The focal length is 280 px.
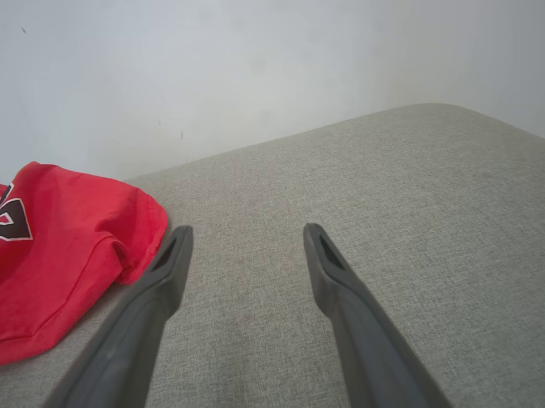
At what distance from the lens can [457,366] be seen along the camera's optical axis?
13.6cm

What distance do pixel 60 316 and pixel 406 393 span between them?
219 millimetres

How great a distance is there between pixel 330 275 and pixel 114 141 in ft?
1.798

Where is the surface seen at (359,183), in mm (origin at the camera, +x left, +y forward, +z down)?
(-80, 259, -18)

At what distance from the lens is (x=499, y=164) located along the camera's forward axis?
0.252 meters

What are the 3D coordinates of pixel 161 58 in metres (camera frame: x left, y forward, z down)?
(0.185, 0.449, -0.244)

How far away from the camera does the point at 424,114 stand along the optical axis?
38.1cm

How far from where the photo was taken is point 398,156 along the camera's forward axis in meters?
0.290

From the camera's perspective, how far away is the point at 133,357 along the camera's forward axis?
5.8 cm

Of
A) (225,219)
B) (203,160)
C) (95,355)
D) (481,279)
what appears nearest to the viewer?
(95,355)

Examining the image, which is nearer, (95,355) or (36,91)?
(95,355)

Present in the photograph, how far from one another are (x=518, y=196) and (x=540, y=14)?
0.525 metres

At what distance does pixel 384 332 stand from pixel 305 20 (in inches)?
20.04

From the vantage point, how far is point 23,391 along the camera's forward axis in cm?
15.6

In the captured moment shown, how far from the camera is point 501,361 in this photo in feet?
0.437

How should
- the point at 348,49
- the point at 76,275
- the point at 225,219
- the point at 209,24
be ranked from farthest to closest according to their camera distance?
1. the point at 348,49
2. the point at 209,24
3. the point at 225,219
4. the point at 76,275

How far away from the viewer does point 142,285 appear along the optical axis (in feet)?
0.245

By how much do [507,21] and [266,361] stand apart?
0.679 m

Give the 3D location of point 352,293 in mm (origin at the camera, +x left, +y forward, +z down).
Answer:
(-22, 78, 25)

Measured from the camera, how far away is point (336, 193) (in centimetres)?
25.3

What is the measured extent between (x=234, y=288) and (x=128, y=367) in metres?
0.135

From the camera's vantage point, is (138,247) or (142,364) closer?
(142,364)

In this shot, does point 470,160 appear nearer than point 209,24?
Yes
